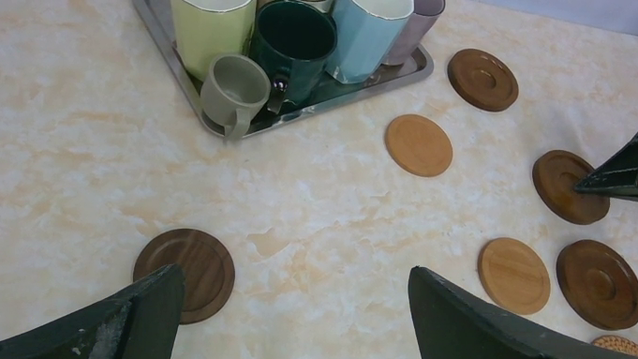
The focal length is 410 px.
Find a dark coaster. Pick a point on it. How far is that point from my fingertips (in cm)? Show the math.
Where the fingertips would meet: at (293, 277), depth ≈ 14.9 cm
Dark coaster: at (203, 262), depth ≈ 37.8 cm
Forward = object depth − fingertip depth = 37.8 − 14.9 = 22.9 cm
Right of the fingertips ≈ -8.4 cm
Down from the fingertips ≈ 1.6 cm
Distance = √(forward² + right² + down²) = √(22.9² + (-8.4)² + 1.6²) = 24.4 cm
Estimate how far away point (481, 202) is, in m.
0.495
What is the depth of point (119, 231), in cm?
37.6
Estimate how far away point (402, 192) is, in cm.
47.3
